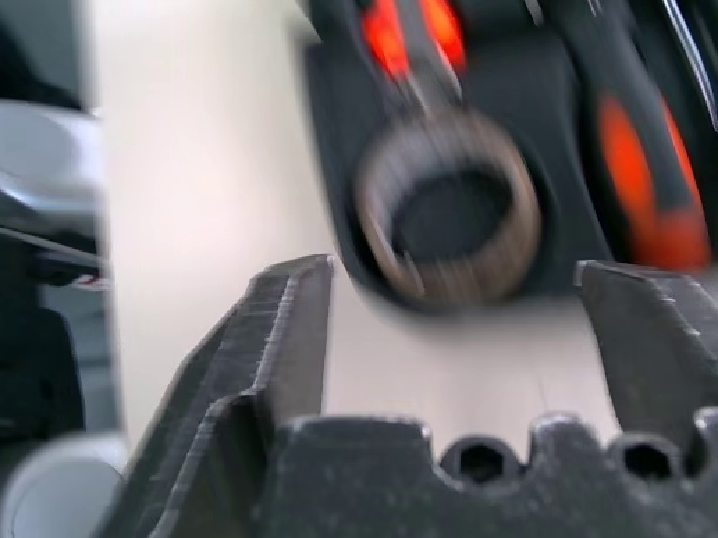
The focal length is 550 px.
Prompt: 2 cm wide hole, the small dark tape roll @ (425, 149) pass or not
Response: no

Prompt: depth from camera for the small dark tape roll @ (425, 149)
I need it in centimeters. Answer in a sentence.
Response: In camera coordinates, the small dark tape roll @ (425, 149) has a depth of 16.6 cm.

